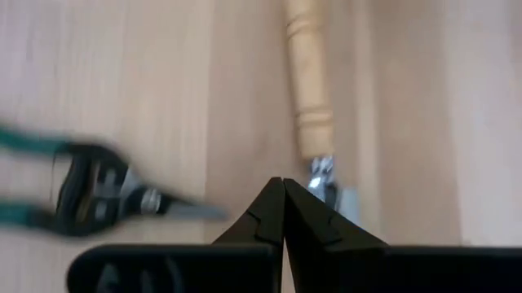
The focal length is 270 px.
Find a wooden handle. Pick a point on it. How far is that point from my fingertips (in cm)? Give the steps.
Where the fingertips would meet: at (285, 191), depth ≈ 10.9 cm
Wooden handle: at (314, 114), depth ≈ 13.7 cm
Ahead = object depth − fingertip depth = 13.7 − 10.9 = 2.8 cm
Right of the fingertips ≈ 1.8 cm
Down from the fingertips ≈ -3.5 cm
Straight-line distance = √(ahead² + right² + down²) = √(2.8² + 1.8² + (-3.5)²) = 4.8 cm
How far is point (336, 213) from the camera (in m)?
0.073
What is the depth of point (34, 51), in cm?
13.7
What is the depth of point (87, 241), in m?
0.127
